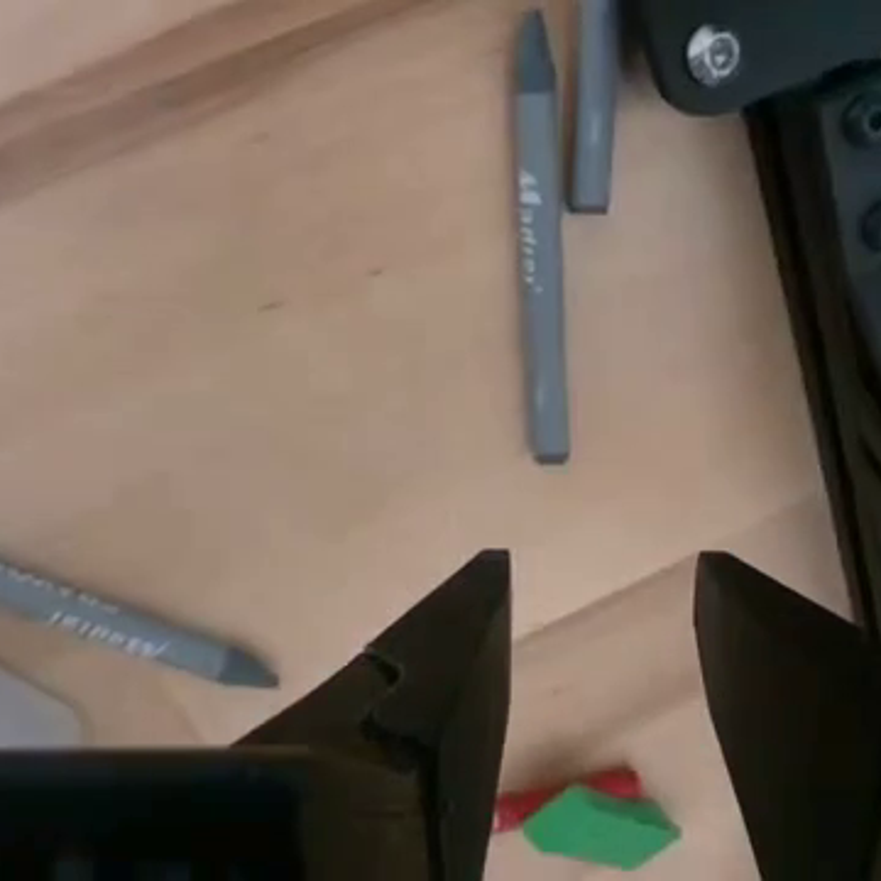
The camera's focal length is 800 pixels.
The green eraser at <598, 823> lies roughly 13.2 cm from the fingertips.
